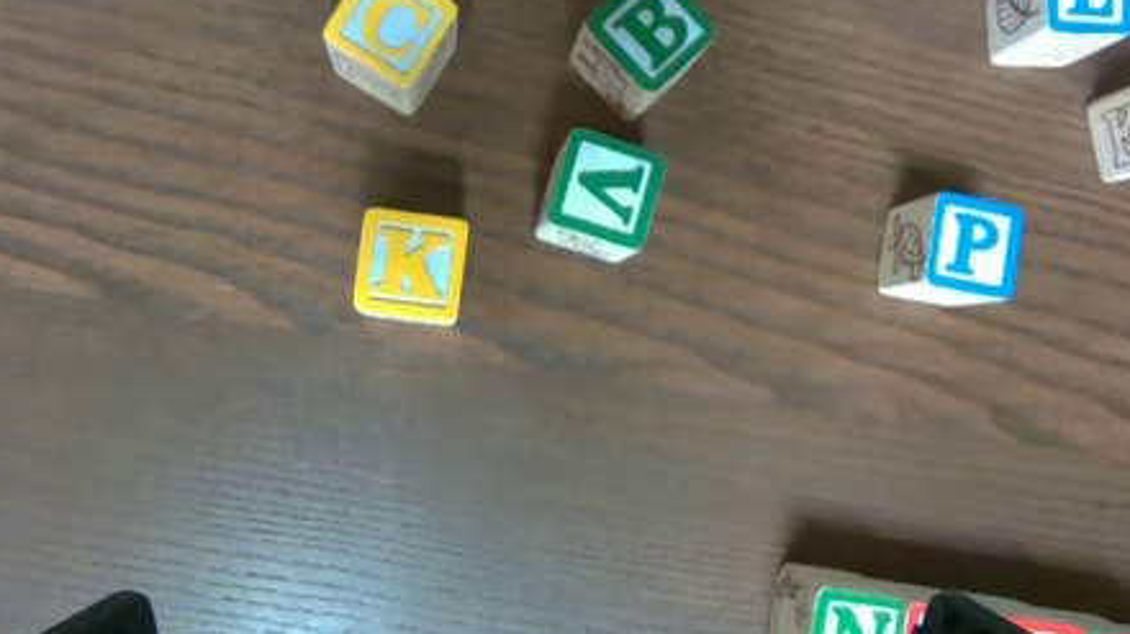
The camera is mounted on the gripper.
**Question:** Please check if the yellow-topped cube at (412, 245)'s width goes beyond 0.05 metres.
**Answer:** No

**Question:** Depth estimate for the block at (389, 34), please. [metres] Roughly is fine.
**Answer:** 0.24

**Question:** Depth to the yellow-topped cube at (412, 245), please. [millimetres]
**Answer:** 240

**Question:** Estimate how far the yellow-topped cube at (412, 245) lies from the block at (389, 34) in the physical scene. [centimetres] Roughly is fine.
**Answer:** 6

